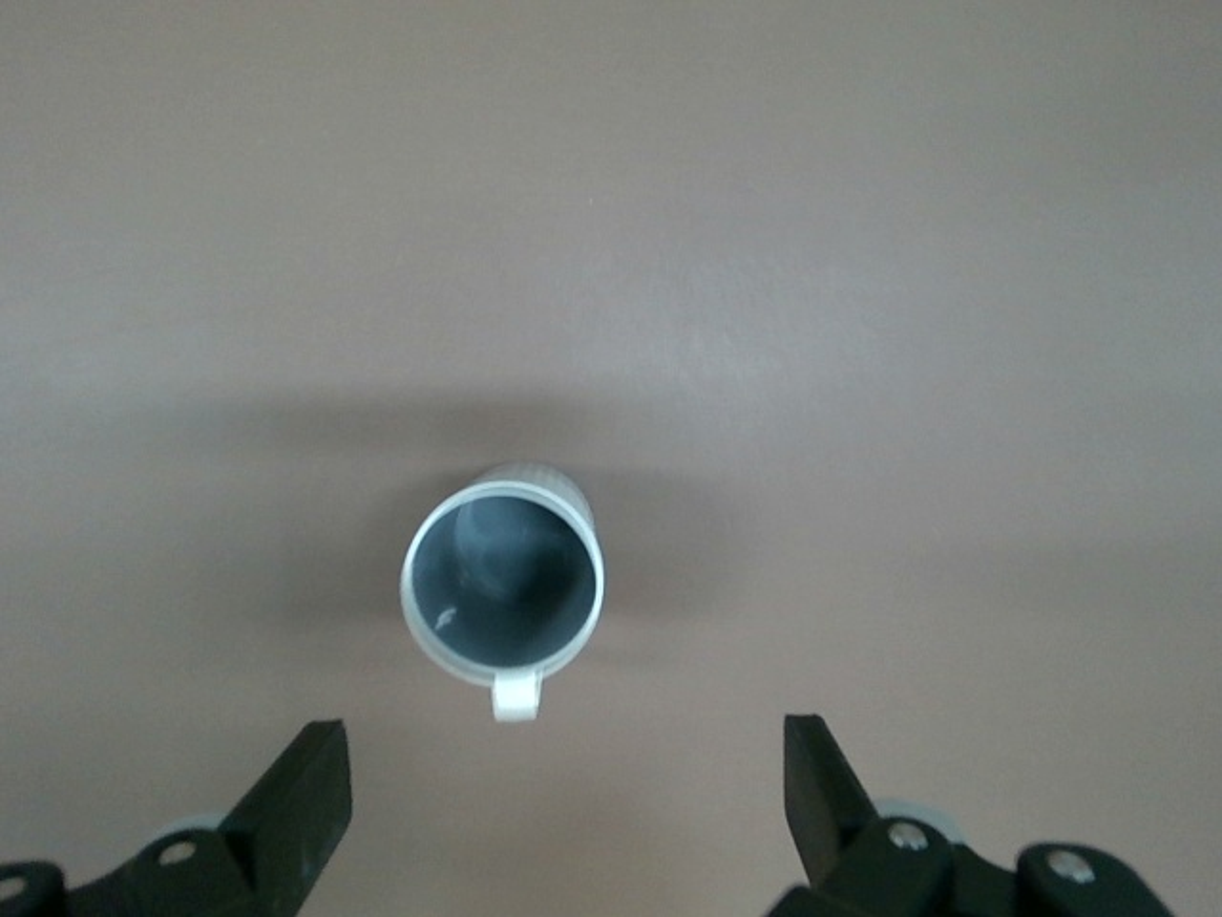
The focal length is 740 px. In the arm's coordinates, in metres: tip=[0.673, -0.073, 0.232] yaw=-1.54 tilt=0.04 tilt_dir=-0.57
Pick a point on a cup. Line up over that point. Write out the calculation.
Cup: at (503, 568)
Where the gripper would land: (582, 535)
Gap right in the image ≈ -0.043 m
Gap up in the image ≈ -0.018 m
Image right, in the arm's axes = (cos(yaw), sin(yaw)) = (cos(-1.54), sin(-1.54)) = (0.031, -1.000)
Image up, in the arm's axes = (-sin(yaw), cos(yaw)) = (1.000, 0.031)
Move = gap right * image right + gap up * image up = -0.043 * (0.031, -1.000) + (-0.018) * (1.000, 0.031) = (-0.019, 0.042) m
Target = tip + move = (0.673, -0.073) + (-0.019, 0.042) = (0.654, -0.031) m
Length of the move = sqrt((-0.019)^2 + 0.042^2) = 0.046 m
Lined up to begin with (within 0.02 m)? 0.046 >= 0.02, so no
